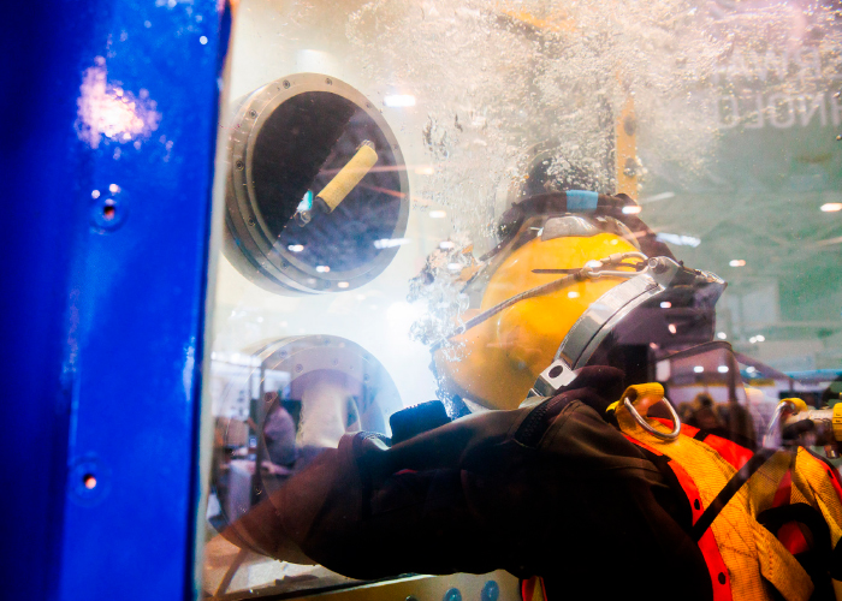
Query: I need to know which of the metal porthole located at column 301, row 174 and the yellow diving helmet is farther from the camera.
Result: yellow diving helmet
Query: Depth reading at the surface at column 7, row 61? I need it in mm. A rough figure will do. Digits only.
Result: 424
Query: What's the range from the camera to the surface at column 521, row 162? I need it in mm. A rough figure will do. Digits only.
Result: 1036
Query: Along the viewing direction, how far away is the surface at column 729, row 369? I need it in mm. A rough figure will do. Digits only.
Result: 704
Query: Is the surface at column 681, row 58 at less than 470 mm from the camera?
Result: No
